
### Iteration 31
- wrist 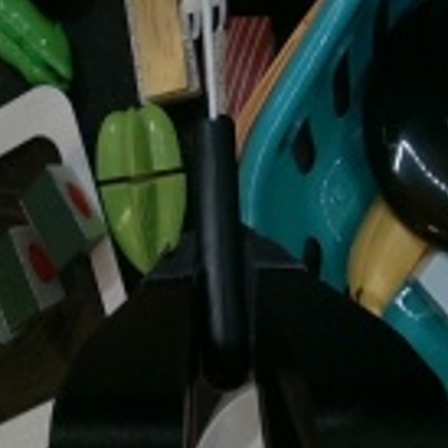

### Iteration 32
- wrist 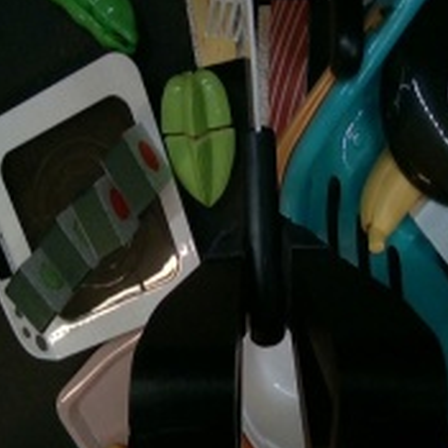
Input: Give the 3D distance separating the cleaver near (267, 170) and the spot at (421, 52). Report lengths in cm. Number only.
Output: 18.7
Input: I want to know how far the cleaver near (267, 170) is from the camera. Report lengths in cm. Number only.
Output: 12.3
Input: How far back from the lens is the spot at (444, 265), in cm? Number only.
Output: 29.5
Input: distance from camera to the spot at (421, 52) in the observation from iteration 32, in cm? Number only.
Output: 25.2
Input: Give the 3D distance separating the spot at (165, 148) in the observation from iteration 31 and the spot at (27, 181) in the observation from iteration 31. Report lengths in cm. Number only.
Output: 8.5
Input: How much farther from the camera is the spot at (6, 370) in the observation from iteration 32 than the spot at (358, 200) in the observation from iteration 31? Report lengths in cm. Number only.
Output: 7.1
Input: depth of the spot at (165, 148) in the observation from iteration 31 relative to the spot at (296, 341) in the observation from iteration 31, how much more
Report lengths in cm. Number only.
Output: 20.6
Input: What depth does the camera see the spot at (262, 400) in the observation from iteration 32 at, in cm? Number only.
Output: 33.7
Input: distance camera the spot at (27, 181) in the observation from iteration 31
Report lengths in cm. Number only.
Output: 29.8
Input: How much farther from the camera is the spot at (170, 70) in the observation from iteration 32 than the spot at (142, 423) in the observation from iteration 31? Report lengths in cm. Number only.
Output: 22.5
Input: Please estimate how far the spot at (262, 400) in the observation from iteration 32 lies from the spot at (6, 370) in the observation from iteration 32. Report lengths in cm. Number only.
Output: 24.1
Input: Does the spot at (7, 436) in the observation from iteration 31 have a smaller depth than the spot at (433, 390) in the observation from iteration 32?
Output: No.
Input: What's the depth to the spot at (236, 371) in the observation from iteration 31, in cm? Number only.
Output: 11.7
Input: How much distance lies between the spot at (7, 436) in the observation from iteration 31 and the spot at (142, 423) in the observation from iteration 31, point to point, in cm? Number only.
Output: 27.2
